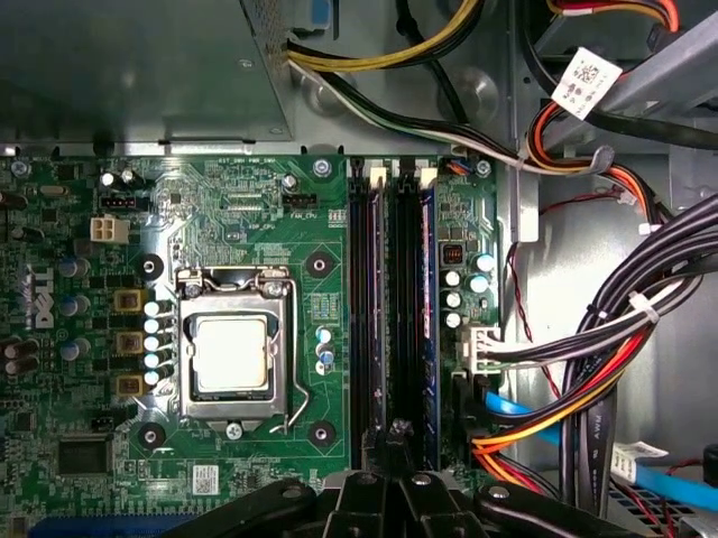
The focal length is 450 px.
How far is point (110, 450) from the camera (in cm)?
19.4
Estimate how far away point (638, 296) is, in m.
0.15
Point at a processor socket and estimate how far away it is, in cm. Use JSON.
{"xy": [229, 353], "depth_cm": 19.1}
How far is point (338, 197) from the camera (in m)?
0.20
